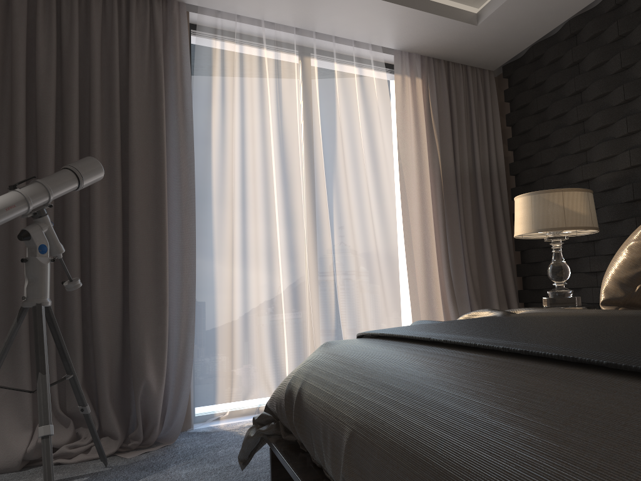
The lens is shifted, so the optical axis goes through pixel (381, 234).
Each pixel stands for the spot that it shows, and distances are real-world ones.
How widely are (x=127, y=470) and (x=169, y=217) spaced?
133 cm

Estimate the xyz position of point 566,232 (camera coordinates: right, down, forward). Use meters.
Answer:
(1.12, -0.02, 3.32)

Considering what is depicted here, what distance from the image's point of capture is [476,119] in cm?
434

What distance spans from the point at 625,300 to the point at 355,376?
99cm

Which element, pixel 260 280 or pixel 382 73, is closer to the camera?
pixel 260 280

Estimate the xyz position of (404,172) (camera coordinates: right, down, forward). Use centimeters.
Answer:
(17, -45, 398)

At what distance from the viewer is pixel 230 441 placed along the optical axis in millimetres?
2832

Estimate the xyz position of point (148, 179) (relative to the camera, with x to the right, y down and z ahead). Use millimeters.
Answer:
(-1275, -305, 3023)

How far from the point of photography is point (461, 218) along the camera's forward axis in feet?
13.6

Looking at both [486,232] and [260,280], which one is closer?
[260,280]

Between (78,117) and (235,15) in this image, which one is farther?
(235,15)

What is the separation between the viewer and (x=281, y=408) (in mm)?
1803

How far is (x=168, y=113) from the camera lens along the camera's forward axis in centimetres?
319

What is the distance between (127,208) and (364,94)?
1.79m

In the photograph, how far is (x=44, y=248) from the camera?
7.36 feet

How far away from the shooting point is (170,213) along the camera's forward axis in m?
3.11

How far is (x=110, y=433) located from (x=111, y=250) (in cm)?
91

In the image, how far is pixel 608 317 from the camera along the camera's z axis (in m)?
1.46

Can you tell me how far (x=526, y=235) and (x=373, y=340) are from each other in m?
1.86

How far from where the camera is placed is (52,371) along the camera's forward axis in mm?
2645

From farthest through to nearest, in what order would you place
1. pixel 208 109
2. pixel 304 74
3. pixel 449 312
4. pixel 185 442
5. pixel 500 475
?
pixel 449 312, pixel 304 74, pixel 208 109, pixel 185 442, pixel 500 475

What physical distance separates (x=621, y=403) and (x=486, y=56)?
3903 mm

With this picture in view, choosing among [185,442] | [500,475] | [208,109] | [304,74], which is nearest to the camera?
[500,475]
